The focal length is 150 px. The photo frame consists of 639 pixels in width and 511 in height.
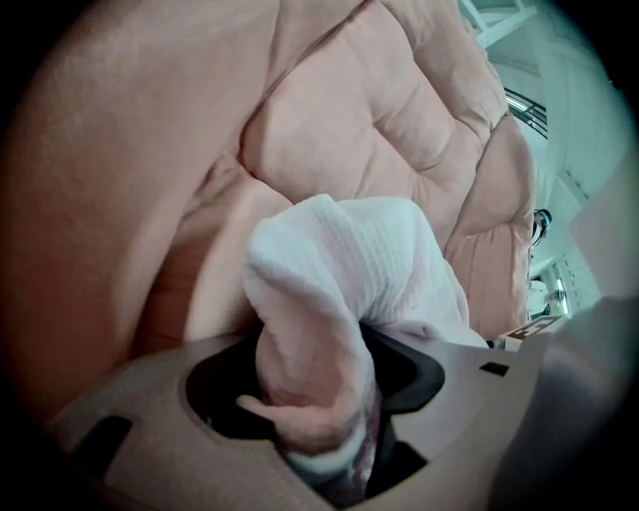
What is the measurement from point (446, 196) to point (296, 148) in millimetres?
251

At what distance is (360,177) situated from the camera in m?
0.154

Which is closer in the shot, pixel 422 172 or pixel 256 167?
pixel 256 167

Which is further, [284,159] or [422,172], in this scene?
[422,172]

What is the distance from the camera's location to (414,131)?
0.152 metres

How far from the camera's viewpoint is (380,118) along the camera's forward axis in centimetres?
14.0

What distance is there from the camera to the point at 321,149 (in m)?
0.120

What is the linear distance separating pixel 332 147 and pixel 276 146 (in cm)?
5.4

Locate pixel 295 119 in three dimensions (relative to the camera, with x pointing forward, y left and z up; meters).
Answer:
(0.099, 0.020, 0.110)

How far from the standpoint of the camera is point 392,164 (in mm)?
175

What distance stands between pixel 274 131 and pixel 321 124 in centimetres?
4.4

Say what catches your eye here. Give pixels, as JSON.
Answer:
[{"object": "cloth", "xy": [339, 280]}]

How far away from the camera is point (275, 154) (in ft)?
0.352

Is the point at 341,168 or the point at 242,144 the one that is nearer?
the point at 242,144

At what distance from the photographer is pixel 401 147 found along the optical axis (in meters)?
0.172

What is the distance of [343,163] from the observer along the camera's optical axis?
0.138 metres

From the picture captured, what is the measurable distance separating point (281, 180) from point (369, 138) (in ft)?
0.399

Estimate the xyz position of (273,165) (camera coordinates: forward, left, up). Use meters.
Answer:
(0.112, 0.038, 0.073)
